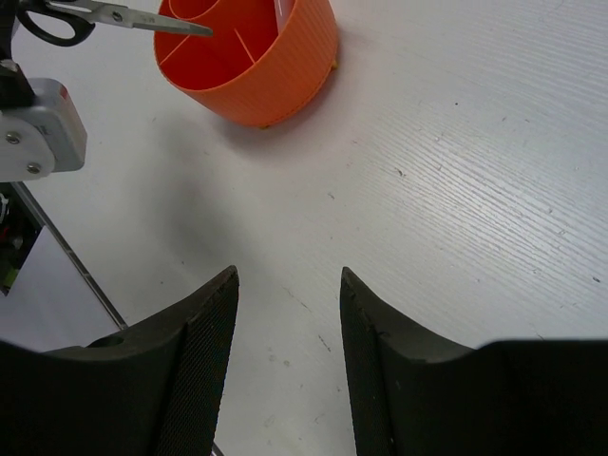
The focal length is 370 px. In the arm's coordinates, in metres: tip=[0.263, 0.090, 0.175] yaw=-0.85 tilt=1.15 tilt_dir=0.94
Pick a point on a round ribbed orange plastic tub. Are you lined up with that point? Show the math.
Round ribbed orange plastic tub: at (252, 75)
Going straight down, the gripper lands at: (386, 294)
Error right in the image ~ -0.069 m
Error up in the image ~ 0.155 m
Image right, in the arm's axes = (cos(yaw), sin(yaw)) = (cos(-0.85), sin(-0.85)) = (0.660, -0.751)
Image up, in the arm's axes = (-sin(yaw), cos(yaw)) = (0.751, 0.660)
Move = error right * image right + error up * image up = -0.069 * (0.660, -0.751) + 0.155 * (0.751, 0.660) = (0.071, 0.154) m
Target = tip + move = (0.263, 0.090) + (0.071, 0.154) = (0.334, 0.244) m
Length of the move = sqrt(0.071**2 + 0.154**2) = 0.170 m
Lined up (within 0.02 m)? 0.170 >= 0.02, so no
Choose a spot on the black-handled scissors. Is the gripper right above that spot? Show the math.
Black-handled scissors: at (106, 13)
Going straight down, the gripper lands at: (386, 294)
Error right in the image ~ -0.155 m
Error up in the image ~ 0.195 m
Image right, in the arm's axes = (cos(yaw), sin(yaw)) = (cos(-0.85), sin(-0.85)) = (0.660, -0.751)
Image up, in the arm's axes = (-sin(yaw), cos(yaw)) = (0.751, 0.660)
Move = error right * image right + error up * image up = -0.155 * (0.660, -0.751) + 0.195 * (0.751, 0.660) = (0.044, 0.245) m
Target = tip + move = (0.263, 0.090) + (0.044, 0.245) = (0.307, 0.335) m
Length of the move = sqrt(0.044**2 + 0.245**2) = 0.249 m
Lined up (within 0.02 m)? 0.249 >= 0.02, so no
